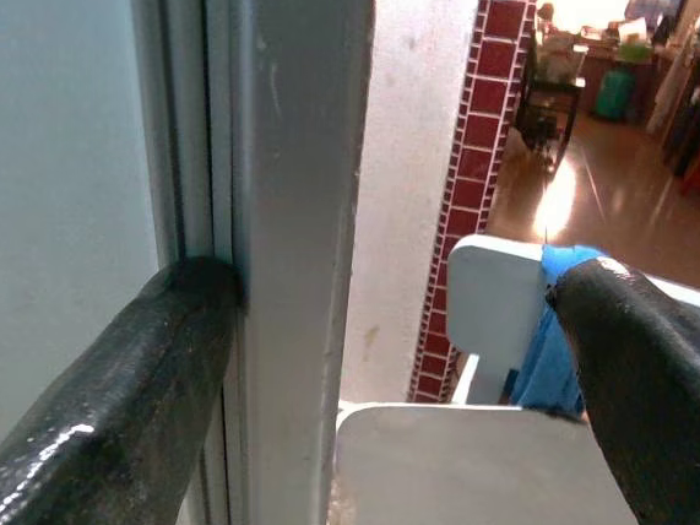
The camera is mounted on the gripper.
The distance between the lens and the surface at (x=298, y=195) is 0.088 m.
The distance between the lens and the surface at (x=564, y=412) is 0.646 m.
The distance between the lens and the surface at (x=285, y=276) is 0.095 m.
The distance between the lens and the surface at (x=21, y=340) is 0.108 m.
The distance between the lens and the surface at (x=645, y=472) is 0.071 m.
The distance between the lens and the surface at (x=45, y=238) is 0.096 m.
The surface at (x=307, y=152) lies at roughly 0.084 m from the camera.
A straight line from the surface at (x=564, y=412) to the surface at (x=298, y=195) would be 0.667 m long.
